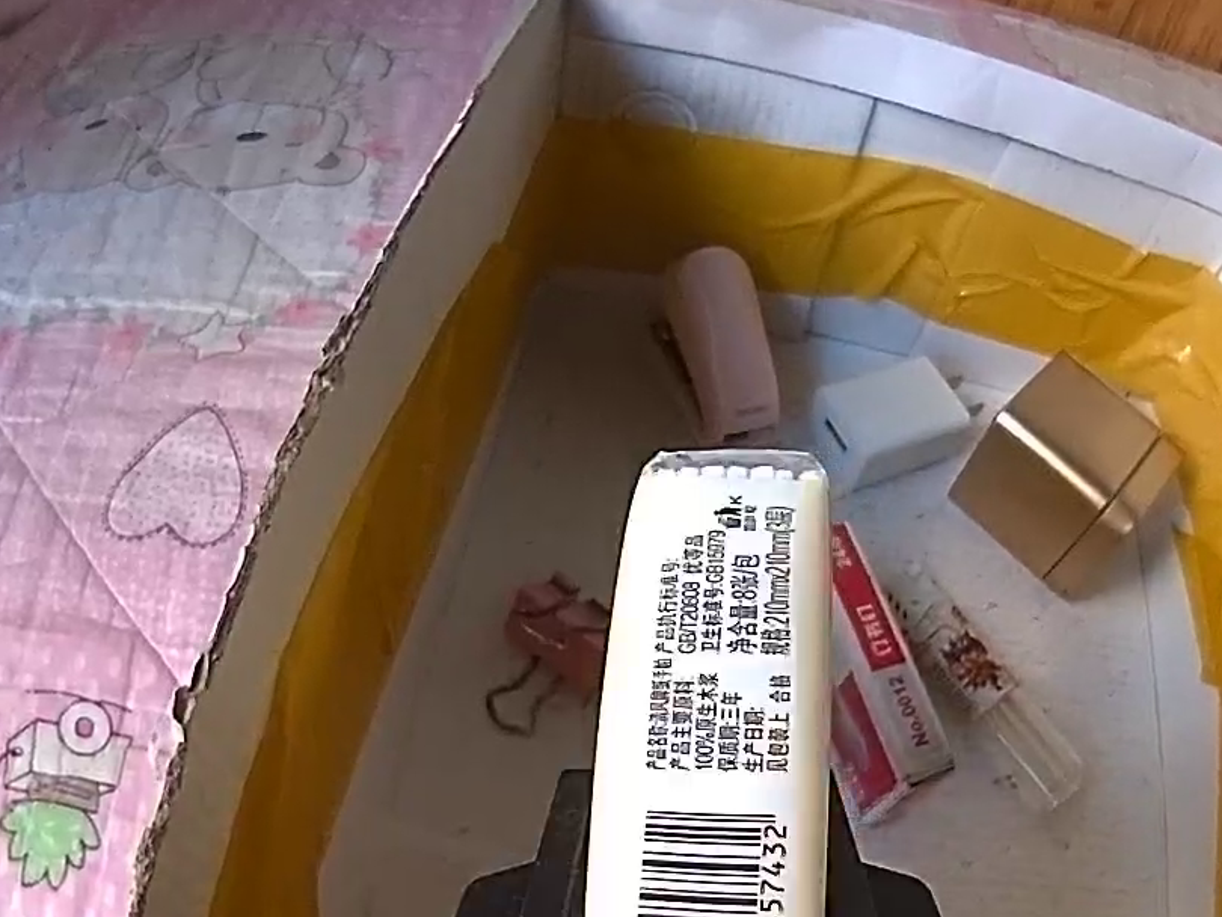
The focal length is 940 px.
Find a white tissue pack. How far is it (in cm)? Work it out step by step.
Pixel: (717, 705)
Endpoints: (594, 791), (826, 801)
Size in the image = √((826 - 594)² + (801 - 791)²) = 232 px
True size ≈ 2.4 cm
Distance = focal length · true size / size in the image = 940 · 2.4 / 232 = 9.7 cm
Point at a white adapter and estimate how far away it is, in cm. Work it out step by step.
Pixel: (898, 441)
Endpoints: (878, 367), (917, 470)
Size in the image = √((917 - 878)² + (470 - 367)²) = 110 px
True size ≈ 3.5 cm
Distance = focal length · true size / size in the image = 940 · 3.5 / 110 = 29.9 cm
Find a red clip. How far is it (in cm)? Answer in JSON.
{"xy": [558, 622], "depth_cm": 23.6}
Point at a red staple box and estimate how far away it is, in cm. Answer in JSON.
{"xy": [883, 690], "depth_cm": 21.3}
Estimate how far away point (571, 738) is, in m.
0.23
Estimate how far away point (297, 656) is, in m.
0.14
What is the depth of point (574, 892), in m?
0.09
